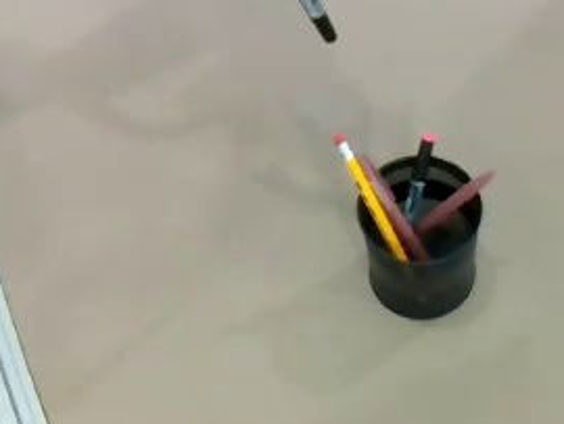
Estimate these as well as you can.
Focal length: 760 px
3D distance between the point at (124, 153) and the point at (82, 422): 10 in.
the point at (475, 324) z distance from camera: 21 in.
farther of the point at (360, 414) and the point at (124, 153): The point at (124, 153).
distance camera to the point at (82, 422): 22 in.
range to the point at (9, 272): 26 in.
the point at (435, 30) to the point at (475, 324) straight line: 12 in.
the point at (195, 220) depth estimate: 25 in.
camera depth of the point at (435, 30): 27 in.
